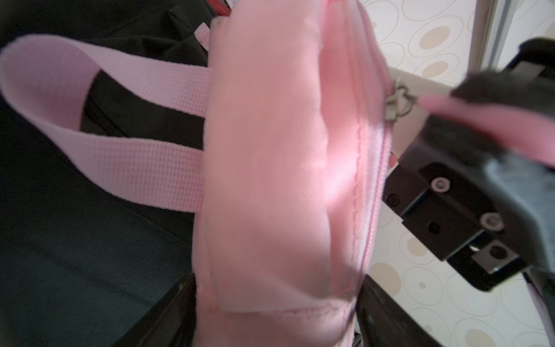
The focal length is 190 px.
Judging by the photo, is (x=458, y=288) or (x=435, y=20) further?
(x=458, y=288)

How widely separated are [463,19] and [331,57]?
638 mm

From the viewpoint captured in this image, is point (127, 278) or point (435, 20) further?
point (435, 20)

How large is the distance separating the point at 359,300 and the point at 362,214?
0.150 feet

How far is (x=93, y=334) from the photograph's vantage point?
0.14m

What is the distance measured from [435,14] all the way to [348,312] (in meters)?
0.63

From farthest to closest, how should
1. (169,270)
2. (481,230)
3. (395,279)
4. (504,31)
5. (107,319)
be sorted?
(395,279) → (504,31) → (169,270) → (107,319) → (481,230)

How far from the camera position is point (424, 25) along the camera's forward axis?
46.3cm

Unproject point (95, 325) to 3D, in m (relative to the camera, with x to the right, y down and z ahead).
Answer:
(-0.130, 0.103, 0.139)

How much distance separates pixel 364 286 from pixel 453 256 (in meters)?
0.06

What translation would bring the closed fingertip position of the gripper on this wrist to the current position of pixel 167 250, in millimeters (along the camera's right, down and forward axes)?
(-104, 20, 92)

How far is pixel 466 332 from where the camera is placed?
557mm

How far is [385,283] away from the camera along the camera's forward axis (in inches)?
27.62

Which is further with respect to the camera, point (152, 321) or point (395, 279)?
point (395, 279)

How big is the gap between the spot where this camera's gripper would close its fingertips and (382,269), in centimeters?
78.9

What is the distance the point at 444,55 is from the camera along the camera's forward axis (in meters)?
0.53

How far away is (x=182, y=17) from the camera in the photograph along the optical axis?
222 mm

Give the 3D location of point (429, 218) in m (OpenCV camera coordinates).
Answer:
(0.089, 0.025, 0.112)

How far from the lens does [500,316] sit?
0.53m

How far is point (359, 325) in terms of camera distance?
0.09 m

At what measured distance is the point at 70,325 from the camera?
0.425ft

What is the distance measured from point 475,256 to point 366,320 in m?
0.07

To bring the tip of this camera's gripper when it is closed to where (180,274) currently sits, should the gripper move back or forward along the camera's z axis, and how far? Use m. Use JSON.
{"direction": "forward", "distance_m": 0.098}

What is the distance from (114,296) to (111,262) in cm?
2.5

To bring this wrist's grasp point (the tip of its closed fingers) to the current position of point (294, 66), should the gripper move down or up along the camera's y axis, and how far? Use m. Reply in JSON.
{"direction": "up", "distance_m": 0.080}

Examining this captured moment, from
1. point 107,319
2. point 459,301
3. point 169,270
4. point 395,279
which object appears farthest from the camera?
point 395,279

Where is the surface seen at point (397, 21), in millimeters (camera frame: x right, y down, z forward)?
(286, -333, 455)
